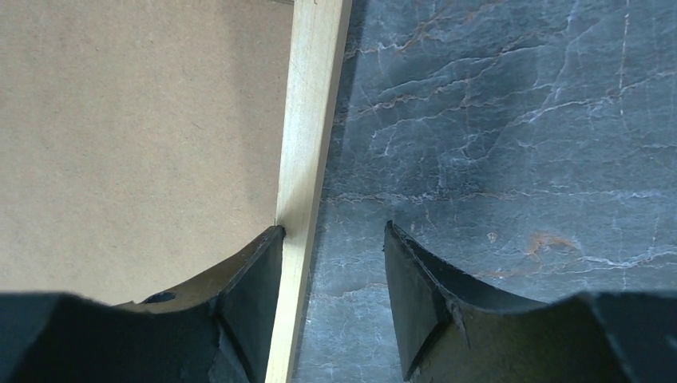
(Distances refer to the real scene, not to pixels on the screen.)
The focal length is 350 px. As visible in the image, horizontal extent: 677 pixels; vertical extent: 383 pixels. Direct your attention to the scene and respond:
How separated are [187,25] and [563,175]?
150mm

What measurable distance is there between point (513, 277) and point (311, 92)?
11.8 cm

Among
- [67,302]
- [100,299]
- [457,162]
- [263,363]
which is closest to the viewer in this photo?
[67,302]

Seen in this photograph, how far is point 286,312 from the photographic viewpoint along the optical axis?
0.631 feet

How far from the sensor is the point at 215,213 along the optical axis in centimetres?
16.6

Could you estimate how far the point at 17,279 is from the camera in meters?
0.240

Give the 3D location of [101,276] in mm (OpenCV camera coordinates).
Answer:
(-148, 53, 215)

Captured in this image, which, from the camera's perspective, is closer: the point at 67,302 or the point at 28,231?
the point at 67,302

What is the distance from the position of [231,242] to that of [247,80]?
0.082 meters

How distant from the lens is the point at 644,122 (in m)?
0.112

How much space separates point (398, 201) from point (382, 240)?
0.022 m

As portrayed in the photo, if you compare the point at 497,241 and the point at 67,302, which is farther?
the point at 497,241

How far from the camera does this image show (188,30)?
0.419 ft

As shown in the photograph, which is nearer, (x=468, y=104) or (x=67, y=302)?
(x=67, y=302)

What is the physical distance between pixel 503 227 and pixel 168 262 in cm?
17.3

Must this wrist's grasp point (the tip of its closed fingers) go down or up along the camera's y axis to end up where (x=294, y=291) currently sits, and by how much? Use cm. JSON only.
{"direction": "down", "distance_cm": 3.5}

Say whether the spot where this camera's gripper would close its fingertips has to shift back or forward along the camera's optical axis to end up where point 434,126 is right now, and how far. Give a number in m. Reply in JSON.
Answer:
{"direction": "back", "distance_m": 0.020}

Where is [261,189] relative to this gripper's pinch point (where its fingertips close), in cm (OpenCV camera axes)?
(-3.2, -1.8, 0.5)

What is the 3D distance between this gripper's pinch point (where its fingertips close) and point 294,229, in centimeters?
2.1

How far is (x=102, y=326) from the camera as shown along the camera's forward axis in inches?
1.54

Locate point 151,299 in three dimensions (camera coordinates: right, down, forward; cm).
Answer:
(-4.0, 2.3, 7.4)

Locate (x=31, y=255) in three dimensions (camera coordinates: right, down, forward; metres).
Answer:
(-0.198, 0.041, 0.222)

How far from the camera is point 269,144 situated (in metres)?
0.142

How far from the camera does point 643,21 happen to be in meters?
0.100

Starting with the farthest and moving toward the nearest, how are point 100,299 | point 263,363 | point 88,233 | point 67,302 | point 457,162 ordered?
point 100,299
point 88,233
point 457,162
point 263,363
point 67,302

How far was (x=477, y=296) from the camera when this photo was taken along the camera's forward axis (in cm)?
7.2

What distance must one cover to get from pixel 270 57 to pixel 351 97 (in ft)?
0.109
